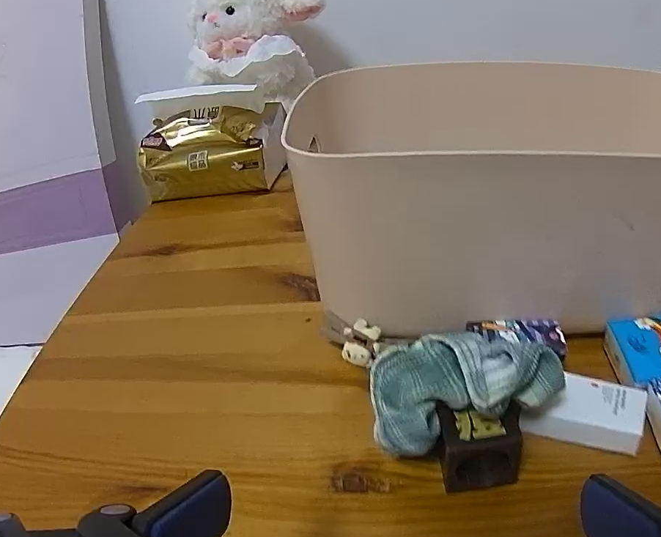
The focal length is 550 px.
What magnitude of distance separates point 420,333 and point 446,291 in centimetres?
3.3

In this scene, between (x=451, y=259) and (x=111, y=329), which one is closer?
(x=451, y=259)

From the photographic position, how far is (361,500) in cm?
22.5

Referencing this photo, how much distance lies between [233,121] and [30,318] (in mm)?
518

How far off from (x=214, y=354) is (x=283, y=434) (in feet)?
0.27

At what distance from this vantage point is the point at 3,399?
0.70 metres

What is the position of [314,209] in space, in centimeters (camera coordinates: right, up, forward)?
(-0.8, 2.8, 26.6)

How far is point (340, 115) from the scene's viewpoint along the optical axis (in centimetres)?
40.7

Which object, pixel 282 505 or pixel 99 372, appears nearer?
pixel 282 505

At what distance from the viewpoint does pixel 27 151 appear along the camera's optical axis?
0.67m

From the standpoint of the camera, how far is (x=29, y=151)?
0.67 m

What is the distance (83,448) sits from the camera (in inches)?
10.84

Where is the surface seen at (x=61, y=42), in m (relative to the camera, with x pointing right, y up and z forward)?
(-0.361, 0.306, 0.617)

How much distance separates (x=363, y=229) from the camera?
0.26m

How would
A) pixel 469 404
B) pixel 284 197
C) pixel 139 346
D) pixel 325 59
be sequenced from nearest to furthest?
pixel 469 404, pixel 139 346, pixel 284 197, pixel 325 59

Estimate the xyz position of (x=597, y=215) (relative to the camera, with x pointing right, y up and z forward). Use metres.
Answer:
(0.122, 0.028, 0.233)

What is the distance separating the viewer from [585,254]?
0.25 meters

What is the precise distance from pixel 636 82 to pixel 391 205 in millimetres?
281

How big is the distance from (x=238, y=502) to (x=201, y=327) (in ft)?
0.47

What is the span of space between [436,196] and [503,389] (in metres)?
0.09

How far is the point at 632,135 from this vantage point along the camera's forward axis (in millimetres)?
397

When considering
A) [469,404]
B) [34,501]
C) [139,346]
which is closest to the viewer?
[469,404]

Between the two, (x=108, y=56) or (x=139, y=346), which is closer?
(x=139, y=346)
